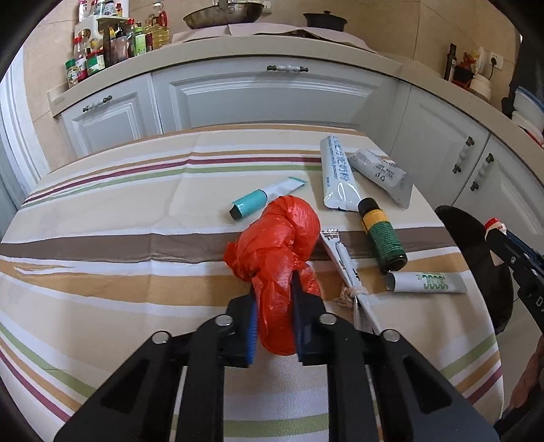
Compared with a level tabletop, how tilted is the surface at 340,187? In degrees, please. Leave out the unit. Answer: 19
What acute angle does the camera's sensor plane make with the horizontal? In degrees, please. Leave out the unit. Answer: 43
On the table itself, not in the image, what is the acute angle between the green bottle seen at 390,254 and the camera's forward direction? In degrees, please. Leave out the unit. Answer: 9
